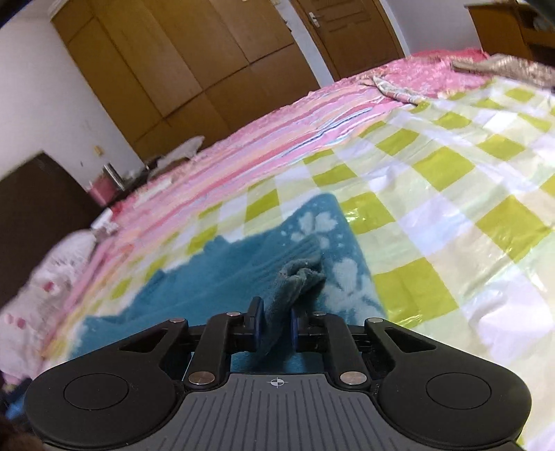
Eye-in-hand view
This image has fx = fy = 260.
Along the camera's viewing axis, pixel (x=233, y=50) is 1.59 metres out.
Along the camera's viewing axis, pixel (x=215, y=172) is 0.69 metres out.
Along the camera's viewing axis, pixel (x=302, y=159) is 0.45 metres out.
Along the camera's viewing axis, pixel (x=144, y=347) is 0.07 metres out.
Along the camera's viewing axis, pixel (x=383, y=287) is 0.18 metres out.
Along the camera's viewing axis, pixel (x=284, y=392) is 0.05 metres out.
